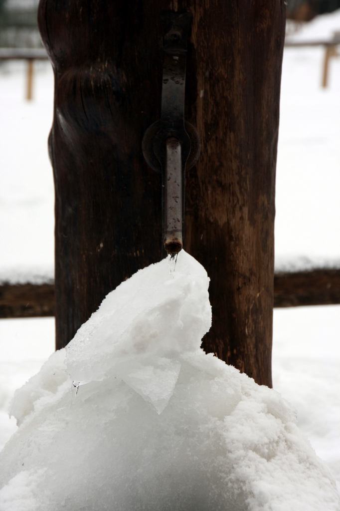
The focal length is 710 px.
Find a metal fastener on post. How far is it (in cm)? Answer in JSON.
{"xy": [172, 130], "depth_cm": 96.1}
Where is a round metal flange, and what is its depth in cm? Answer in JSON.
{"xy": [152, 137], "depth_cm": 97.9}
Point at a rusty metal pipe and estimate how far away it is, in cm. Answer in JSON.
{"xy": [173, 197], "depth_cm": 91.1}
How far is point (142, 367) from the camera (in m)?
0.788
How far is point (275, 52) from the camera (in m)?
1.051
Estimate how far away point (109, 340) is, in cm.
78.5
